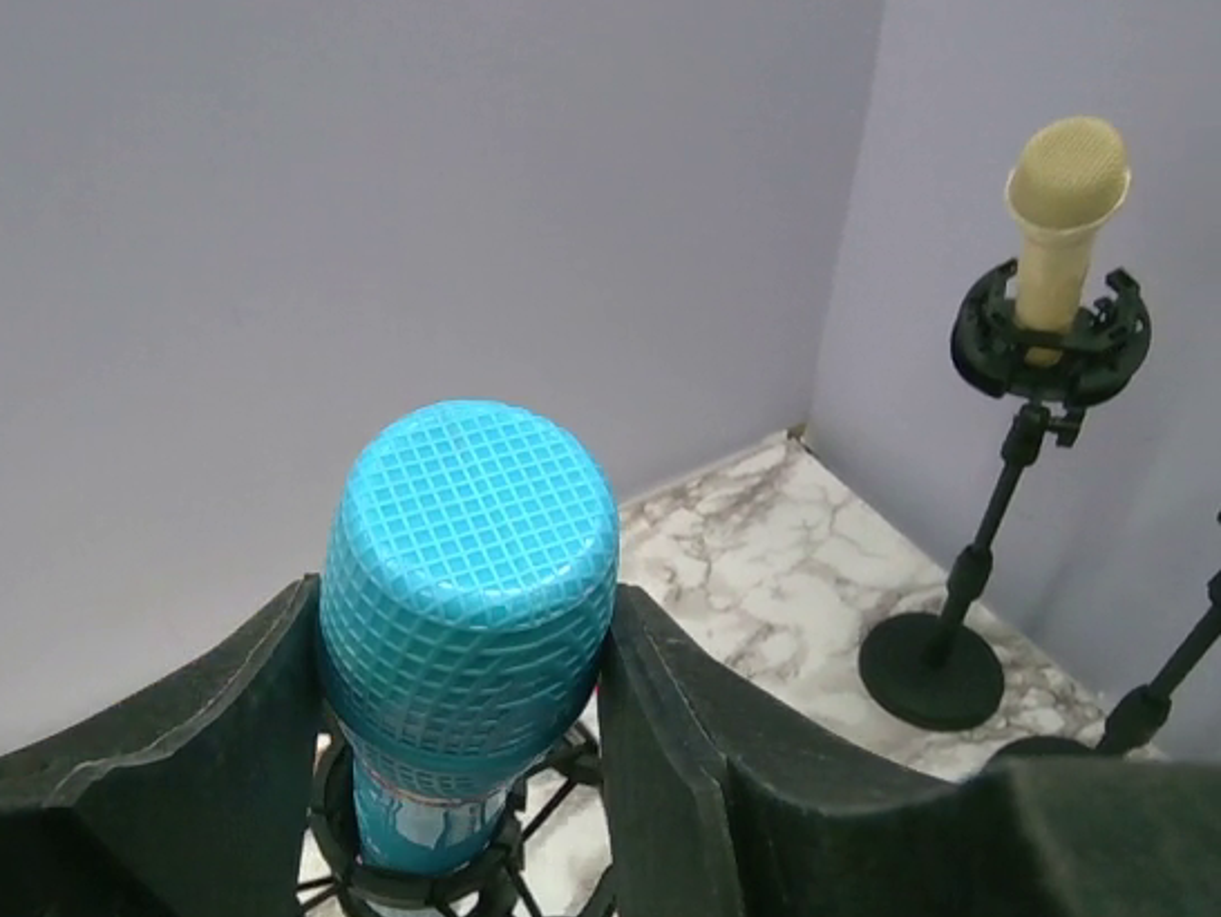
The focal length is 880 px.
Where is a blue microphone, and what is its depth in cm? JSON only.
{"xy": [472, 558], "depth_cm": 11.1}
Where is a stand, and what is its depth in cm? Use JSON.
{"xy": [931, 669], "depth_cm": 70.5}
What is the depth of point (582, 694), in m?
0.130
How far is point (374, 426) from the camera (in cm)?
69.8
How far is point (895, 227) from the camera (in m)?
0.749
